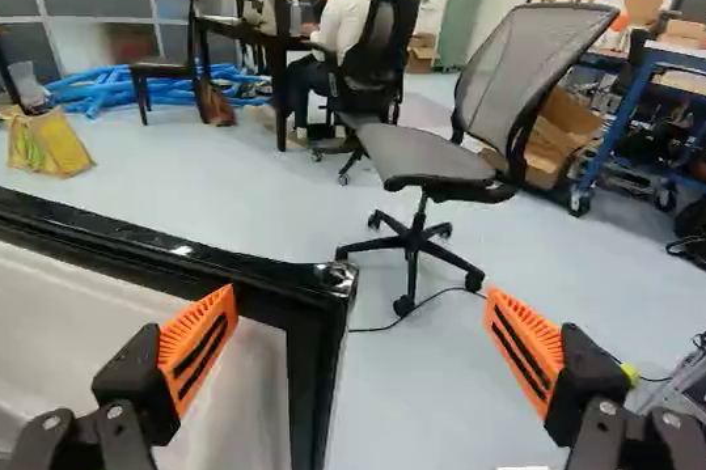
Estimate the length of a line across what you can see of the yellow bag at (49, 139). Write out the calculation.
Actual span ~ 38.8 cm
Edge pixels: (8, 147), (75, 134)
Span in the image = sqrt((75 - 8)**2 + (147 - 134)**2) = 68 px
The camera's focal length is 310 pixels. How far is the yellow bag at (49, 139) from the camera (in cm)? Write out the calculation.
Distance from the camera = focal length * actual span / span in the image = 310 * 38.8 / 68 = 176.9 cm
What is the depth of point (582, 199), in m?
2.015
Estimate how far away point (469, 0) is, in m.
5.672
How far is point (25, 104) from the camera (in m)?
2.295
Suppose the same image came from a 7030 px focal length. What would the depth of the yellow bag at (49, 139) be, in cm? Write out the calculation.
Distance from the camera = focal length * actual span / span in the image = 7030 * 38.8 / 68 = 4011.2 cm
